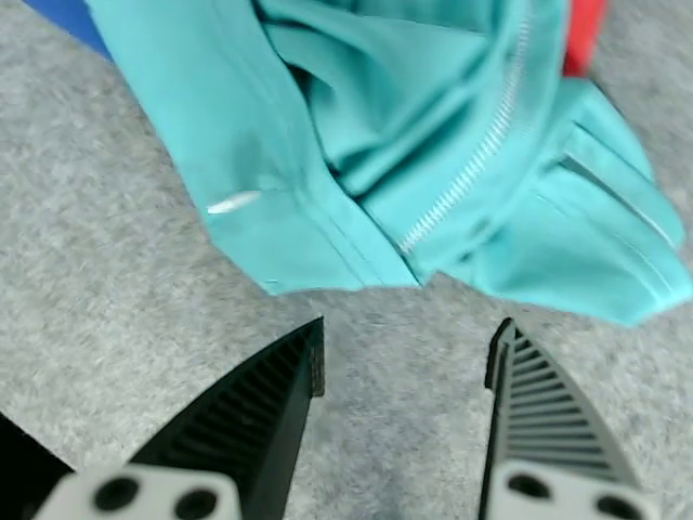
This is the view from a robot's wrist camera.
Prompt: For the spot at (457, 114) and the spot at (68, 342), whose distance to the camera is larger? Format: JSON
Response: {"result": "spot at (68, 342)"}

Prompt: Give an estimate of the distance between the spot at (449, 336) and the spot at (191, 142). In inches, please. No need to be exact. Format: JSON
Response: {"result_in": 5}

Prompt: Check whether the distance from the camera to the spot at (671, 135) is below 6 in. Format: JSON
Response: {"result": false}

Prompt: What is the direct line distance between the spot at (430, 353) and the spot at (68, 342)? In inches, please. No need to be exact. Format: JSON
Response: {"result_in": 7}

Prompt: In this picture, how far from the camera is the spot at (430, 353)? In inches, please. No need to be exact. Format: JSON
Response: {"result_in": 9}

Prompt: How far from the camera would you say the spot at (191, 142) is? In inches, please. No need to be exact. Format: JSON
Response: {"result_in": 7}

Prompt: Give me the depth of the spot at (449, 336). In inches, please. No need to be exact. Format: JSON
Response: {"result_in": 9}

